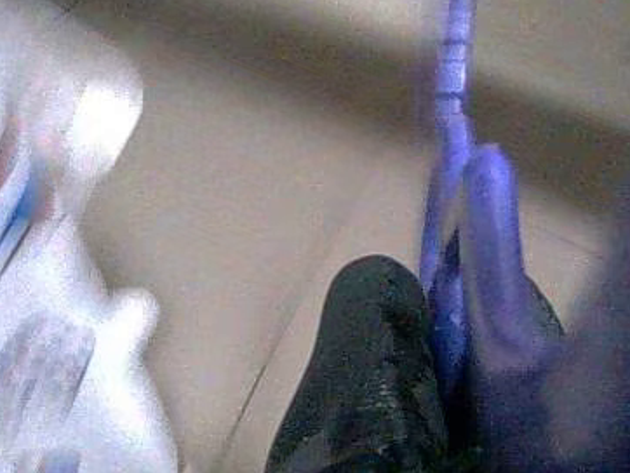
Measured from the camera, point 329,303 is eight centimetres away.
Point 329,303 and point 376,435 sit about two centimetres from each other.
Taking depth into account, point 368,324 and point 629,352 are three centimetres apart.
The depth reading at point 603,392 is six centimetres.
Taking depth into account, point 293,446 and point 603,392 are three centimetres apart.
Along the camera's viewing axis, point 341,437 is six centimetres out.
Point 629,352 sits six centimetres from the camera.
